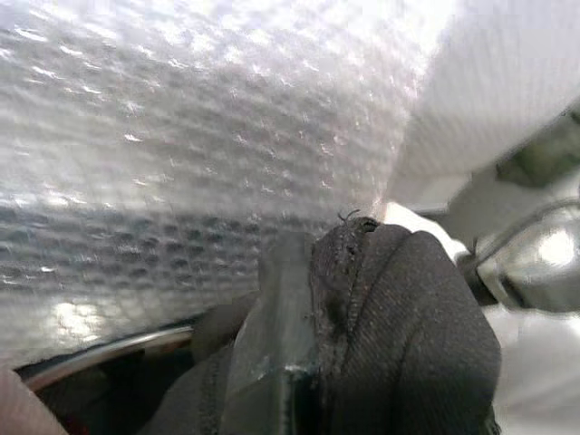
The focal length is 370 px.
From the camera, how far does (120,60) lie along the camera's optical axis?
10.5cm

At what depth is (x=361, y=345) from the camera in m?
0.064

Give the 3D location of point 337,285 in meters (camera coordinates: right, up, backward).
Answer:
(0.009, -0.013, -0.073)

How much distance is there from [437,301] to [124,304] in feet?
0.468

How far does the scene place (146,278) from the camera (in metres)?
0.158

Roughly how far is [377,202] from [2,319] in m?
0.172

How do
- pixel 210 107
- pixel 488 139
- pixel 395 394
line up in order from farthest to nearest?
pixel 488 139 > pixel 210 107 > pixel 395 394

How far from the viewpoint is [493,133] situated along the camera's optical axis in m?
0.254

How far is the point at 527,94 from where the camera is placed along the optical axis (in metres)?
0.229

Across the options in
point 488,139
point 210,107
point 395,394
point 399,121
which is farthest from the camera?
point 488,139

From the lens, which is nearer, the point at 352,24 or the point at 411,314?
the point at 411,314

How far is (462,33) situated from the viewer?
17.1 centimetres

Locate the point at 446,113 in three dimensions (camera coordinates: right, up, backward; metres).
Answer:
(0.090, 0.061, -0.217)

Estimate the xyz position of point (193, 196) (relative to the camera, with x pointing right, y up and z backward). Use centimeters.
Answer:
(-3.8, 0.8, -13.9)

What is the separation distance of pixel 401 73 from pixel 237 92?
6.9 centimetres

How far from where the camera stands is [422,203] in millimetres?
330

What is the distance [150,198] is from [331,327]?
92mm

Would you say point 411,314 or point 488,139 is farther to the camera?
point 488,139

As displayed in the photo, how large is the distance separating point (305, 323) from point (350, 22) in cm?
10.5

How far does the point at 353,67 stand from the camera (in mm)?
135

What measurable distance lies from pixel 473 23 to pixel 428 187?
5.80 inches

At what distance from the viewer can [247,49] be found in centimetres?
11.6

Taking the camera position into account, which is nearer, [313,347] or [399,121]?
[313,347]
